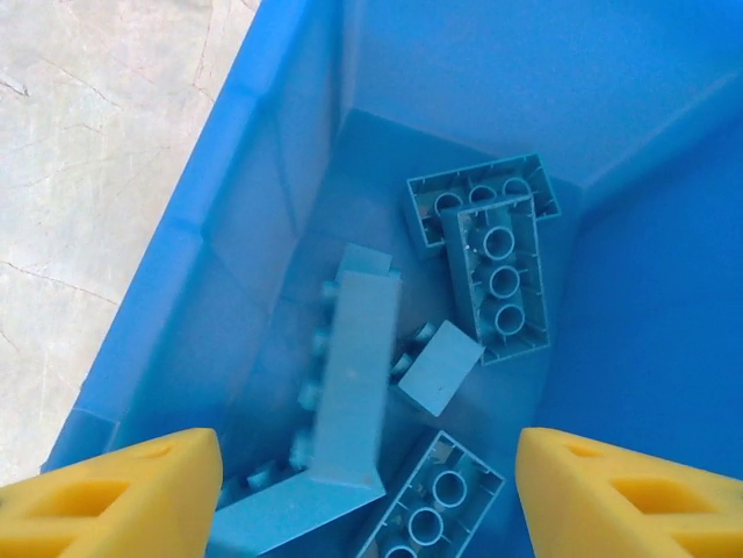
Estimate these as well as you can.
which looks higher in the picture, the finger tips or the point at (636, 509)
the finger tips
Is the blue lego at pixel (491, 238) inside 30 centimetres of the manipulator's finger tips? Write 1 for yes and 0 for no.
1
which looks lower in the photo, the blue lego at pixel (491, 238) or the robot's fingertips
the robot's fingertips
